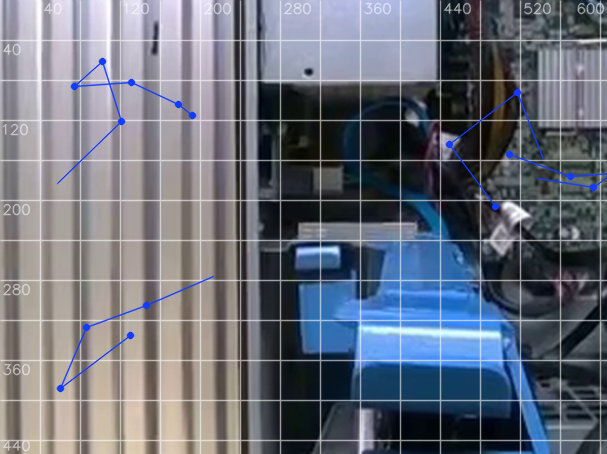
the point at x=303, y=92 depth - 0.311 metres
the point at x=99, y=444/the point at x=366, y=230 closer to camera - the point at x=366, y=230
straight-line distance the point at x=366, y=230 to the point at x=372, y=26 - 0.073 metres
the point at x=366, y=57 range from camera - 0.285 metres
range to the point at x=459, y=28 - 0.390 metres
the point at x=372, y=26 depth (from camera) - 0.284 metres
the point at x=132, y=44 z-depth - 0.454 metres
